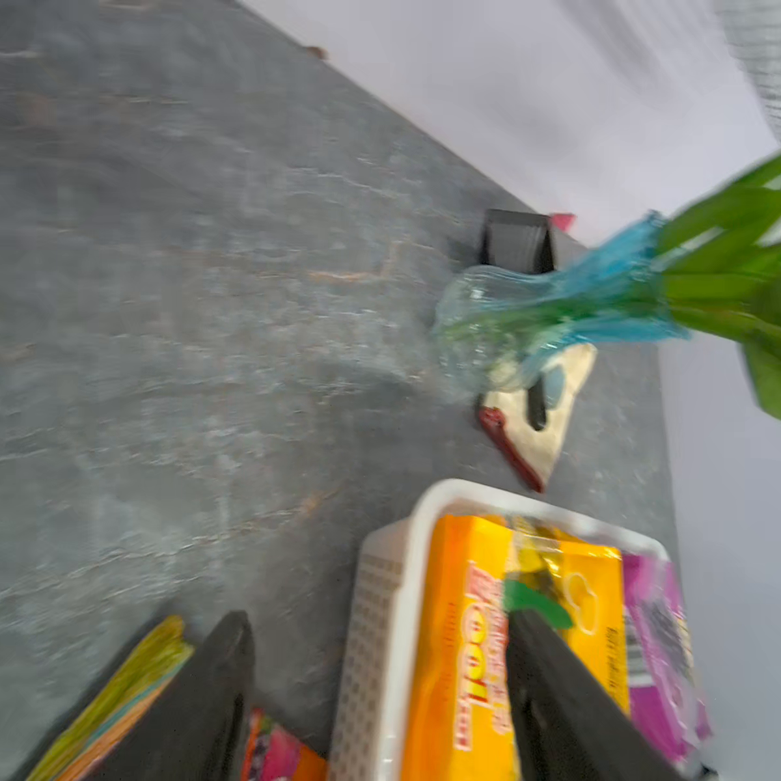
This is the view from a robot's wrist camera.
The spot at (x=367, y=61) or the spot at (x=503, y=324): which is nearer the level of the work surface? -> Of the spot at (x=367, y=61) and the spot at (x=503, y=324), the spot at (x=367, y=61) is lower.
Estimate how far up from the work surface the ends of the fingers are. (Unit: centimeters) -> The tool tip's height over the work surface is 21.1cm.
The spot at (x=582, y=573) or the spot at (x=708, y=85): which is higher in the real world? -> Of the spot at (x=582, y=573) and the spot at (x=708, y=85), the spot at (x=708, y=85) is higher.
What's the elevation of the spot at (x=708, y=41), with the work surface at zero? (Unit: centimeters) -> Relative to the work surface, the height of the spot at (x=708, y=41) is 21.0cm.
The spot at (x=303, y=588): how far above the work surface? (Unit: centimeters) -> Measured up from the work surface, the spot at (x=303, y=588) is at 0.0cm.
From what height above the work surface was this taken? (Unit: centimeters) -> The camera is 29.3cm above the work surface.
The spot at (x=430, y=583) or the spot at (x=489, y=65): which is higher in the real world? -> The one that's higher is the spot at (x=430, y=583).
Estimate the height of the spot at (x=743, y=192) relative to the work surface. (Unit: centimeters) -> The spot at (x=743, y=192) is 24.4cm above the work surface.
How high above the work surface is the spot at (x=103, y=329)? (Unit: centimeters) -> Measured up from the work surface, the spot at (x=103, y=329) is at 0.0cm.
